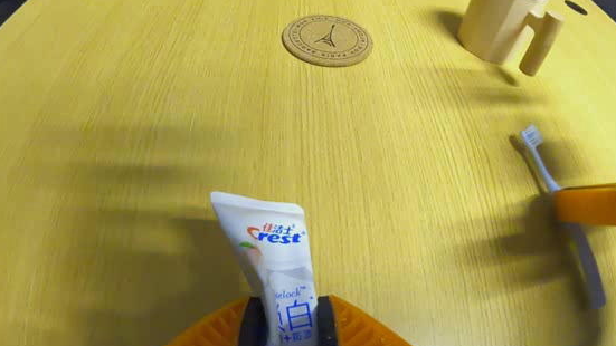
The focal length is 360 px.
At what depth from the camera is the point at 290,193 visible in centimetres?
23.9

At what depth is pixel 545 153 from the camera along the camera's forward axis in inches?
11.11

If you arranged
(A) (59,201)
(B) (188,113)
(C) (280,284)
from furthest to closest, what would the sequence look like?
(B) (188,113)
(A) (59,201)
(C) (280,284)

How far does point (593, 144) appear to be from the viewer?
0.30 m

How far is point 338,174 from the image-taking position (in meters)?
0.25

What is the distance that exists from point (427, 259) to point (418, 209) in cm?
4.2

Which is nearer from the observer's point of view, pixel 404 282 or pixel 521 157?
pixel 404 282

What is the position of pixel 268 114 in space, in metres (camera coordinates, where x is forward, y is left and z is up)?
(0.276, 0.031, 0.052)

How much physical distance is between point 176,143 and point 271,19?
0.20 meters

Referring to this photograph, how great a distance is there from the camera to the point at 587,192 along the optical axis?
0.20m

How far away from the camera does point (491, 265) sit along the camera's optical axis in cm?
22.3

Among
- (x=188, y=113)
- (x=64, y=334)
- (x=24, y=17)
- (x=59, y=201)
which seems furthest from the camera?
(x=24, y=17)

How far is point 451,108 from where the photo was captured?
0.30 meters

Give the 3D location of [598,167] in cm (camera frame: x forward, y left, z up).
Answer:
(27.8, -29.9, -0.1)

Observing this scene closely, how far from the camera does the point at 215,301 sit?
194 mm

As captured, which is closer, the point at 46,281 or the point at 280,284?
the point at 280,284

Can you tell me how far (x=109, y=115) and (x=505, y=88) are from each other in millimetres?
384

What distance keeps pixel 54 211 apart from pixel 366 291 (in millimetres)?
221

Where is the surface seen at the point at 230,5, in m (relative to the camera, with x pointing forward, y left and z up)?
(0.359, 0.087, 0.217)

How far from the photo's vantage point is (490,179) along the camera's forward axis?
10.37 inches

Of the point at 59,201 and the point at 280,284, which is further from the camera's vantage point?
the point at 59,201

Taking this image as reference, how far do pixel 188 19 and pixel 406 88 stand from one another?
243mm

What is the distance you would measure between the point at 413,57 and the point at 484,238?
217 millimetres
